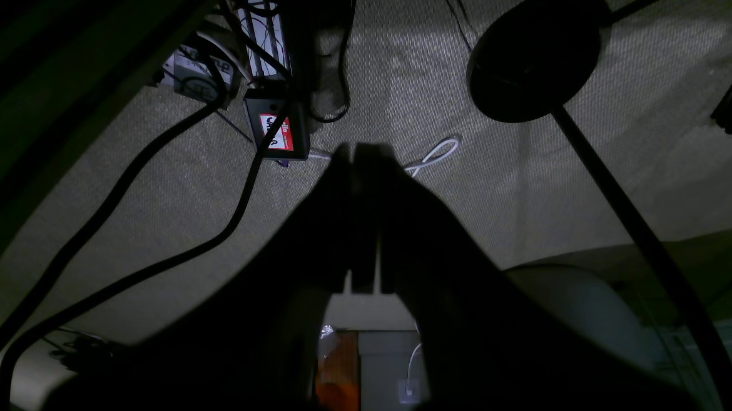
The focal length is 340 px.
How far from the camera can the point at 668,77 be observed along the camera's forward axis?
606mm

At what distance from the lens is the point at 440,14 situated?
53.2cm

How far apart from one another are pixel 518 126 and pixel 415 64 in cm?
26.1

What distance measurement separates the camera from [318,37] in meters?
0.556

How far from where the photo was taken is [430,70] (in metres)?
0.604

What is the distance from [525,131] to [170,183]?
0.799 m

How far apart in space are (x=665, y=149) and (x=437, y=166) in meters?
0.496

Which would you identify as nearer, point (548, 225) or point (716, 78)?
point (716, 78)

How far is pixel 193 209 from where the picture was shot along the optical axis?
86.8cm

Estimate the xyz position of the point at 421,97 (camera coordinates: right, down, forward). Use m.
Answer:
(0.106, -0.205, 0.642)

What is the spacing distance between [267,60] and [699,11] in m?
0.701

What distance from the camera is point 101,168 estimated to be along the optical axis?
0.757 m

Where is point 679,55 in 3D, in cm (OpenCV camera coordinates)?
(54.4, -26.1, 57.5)

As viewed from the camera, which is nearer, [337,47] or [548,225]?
[337,47]

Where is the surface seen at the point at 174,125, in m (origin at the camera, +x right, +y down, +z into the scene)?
(-0.377, -0.159, 0.678)

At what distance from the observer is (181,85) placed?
1.982ft

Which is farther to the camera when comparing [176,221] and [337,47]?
[176,221]

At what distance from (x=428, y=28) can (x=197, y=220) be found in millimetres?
724

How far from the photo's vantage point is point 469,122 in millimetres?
688

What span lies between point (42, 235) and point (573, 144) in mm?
1242

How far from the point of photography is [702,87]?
2.032ft
